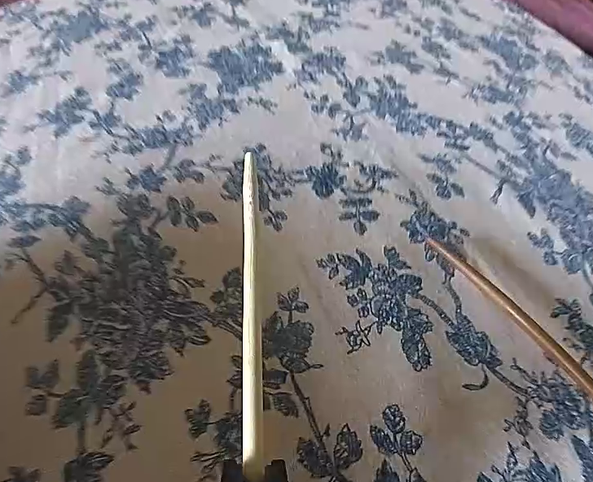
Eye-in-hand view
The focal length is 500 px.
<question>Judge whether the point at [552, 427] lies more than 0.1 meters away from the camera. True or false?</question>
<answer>true</answer>
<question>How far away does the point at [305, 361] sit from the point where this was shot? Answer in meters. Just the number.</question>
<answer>0.174</answer>
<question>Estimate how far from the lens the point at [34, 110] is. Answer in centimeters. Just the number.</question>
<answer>28.4</answer>
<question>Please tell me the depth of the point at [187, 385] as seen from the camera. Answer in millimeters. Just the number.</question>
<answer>164</answer>
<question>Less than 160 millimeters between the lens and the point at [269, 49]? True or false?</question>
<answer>false</answer>
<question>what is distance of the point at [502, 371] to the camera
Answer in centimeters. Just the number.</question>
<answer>17.6</answer>
